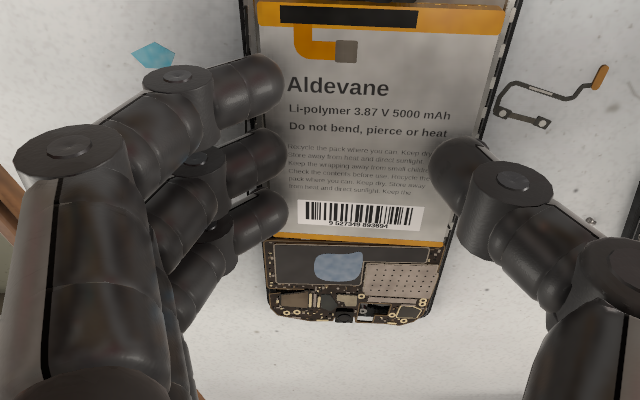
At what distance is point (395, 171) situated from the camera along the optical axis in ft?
0.470

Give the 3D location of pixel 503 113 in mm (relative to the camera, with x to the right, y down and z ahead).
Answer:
(58, -27, 136)

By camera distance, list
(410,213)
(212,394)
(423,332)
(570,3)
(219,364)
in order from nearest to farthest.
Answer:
(570,3)
(410,213)
(423,332)
(219,364)
(212,394)

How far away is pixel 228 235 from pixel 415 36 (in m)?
0.077

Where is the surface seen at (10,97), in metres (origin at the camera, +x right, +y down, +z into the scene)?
(-0.103, -0.034, 0.144)

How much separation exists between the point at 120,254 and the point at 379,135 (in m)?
0.094

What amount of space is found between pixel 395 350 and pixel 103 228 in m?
0.196

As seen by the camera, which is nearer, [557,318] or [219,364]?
[557,318]

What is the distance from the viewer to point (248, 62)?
0.363 feet

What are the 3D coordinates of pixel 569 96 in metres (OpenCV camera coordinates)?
(0.076, -0.032, 0.132)

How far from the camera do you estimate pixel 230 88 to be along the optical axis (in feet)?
0.345

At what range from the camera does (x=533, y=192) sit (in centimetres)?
10.5

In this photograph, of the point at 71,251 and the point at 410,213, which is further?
the point at 410,213

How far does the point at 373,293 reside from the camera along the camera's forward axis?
7.28 inches

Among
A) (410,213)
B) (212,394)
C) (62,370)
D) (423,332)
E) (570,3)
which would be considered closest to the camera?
(62,370)

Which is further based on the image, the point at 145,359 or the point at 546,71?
the point at 546,71

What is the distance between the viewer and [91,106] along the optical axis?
5.68 inches

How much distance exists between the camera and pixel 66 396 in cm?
4.1

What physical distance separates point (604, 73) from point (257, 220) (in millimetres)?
112

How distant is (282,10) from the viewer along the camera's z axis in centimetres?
11.4

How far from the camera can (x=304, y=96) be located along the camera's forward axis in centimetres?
12.9

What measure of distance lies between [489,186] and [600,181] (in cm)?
7.2

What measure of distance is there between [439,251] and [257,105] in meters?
0.096
